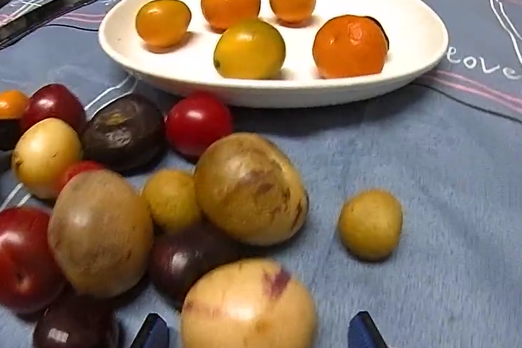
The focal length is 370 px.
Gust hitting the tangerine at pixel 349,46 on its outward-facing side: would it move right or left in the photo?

left

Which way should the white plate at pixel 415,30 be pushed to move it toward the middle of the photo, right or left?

left

